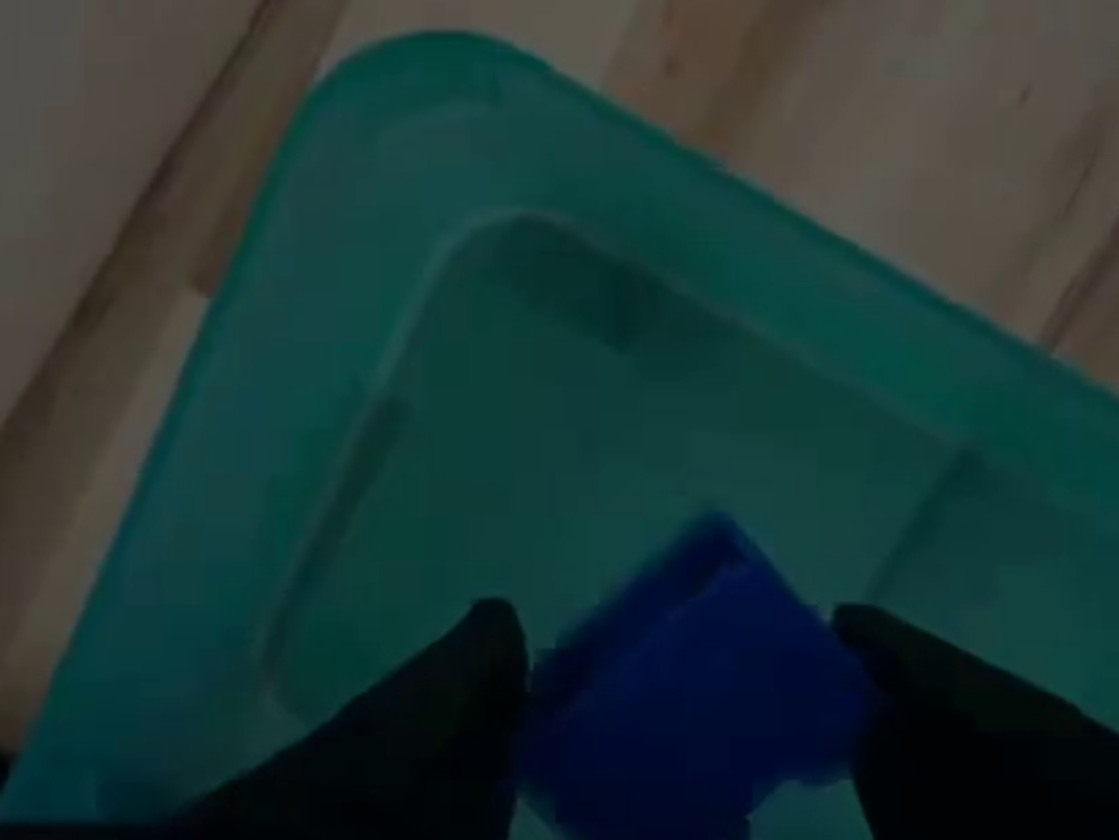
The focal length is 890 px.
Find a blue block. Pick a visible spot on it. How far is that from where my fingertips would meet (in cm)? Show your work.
Where the fingertips would meet: at (687, 648), depth ~ 11.0 cm
Blue block: at (688, 707), depth ~ 8.6 cm
Forward = object depth - fingertip depth = 8.6 - 11.0 = -2.4 cm
Right of the fingertips ~ -0.2 cm
Down from the fingertips ~ 0.2 cm
Total distance = sqrt(forward**2 + right**2 + down**2) = sqrt((-2.4)**2 + (-0.2)**2 + 0.2**2) = 2.4 cm
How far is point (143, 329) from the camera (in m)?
0.161
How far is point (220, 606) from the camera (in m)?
0.172
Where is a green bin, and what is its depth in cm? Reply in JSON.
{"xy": [272, 403], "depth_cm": 16.5}
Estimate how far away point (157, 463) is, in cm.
16.5
